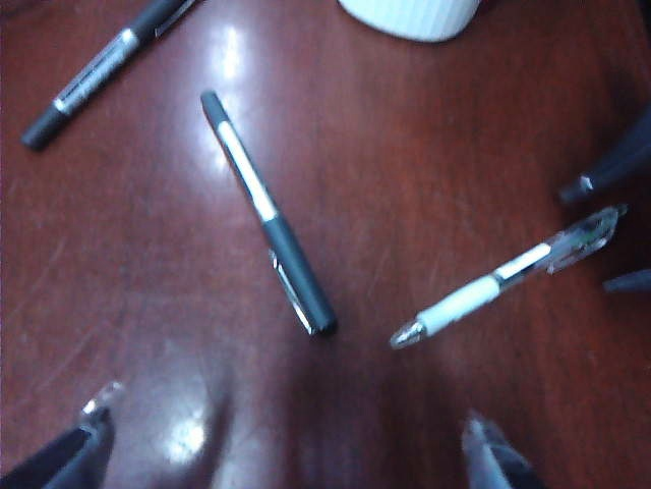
<question>left or right of the gripper, the white ribbed pen holder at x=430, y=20?</question>
<answer>right</answer>
<question>does the black marker at x=57, y=117 fall within 0.3 metres of gripper tips
True or false?</question>
<answer>true</answer>
